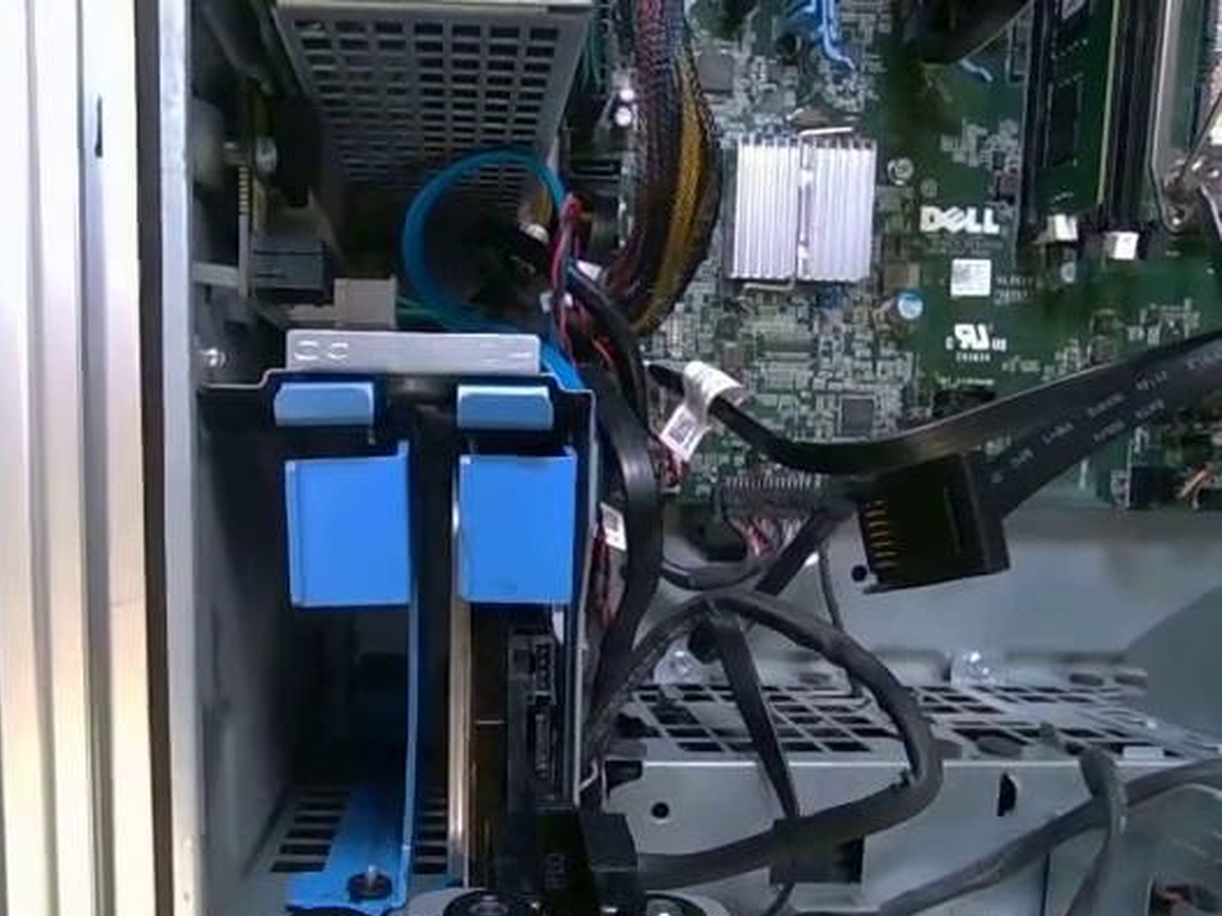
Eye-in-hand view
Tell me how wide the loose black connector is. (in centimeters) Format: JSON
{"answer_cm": 1.4}
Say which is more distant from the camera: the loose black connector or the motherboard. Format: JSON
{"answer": "motherboard"}
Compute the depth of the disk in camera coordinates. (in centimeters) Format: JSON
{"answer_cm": 16.2}
